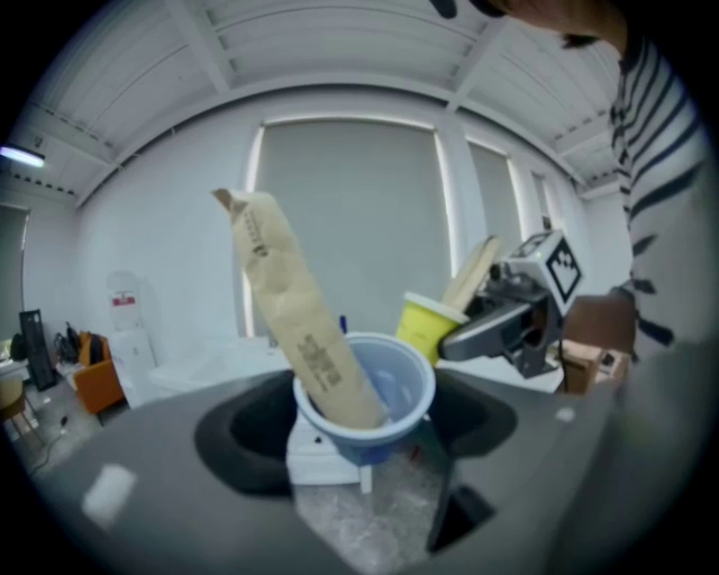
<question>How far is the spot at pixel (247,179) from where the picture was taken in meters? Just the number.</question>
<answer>0.992</answer>
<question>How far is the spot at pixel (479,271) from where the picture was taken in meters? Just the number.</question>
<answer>0.173</answer>
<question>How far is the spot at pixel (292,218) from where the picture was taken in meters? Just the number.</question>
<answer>1.115</answer>
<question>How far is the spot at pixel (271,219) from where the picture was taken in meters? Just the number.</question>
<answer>0.098</answer>
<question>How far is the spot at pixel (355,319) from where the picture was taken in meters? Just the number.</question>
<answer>1.188</answer>
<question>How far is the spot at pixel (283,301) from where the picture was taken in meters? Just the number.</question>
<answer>0.095</answer>
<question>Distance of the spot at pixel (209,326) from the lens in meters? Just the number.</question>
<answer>0.890</answer>
